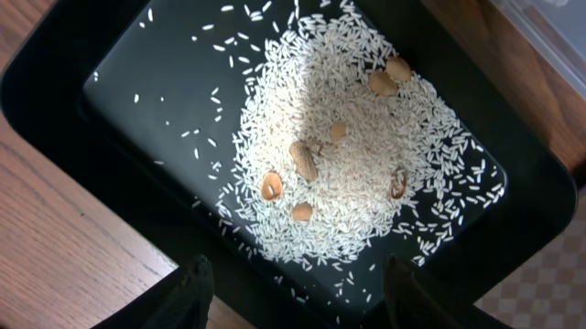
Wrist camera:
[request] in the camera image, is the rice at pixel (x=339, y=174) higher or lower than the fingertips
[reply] higher
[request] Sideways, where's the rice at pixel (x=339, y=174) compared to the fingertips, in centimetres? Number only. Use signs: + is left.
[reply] -2.9
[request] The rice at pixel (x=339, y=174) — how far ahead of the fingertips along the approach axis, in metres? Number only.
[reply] 0.100
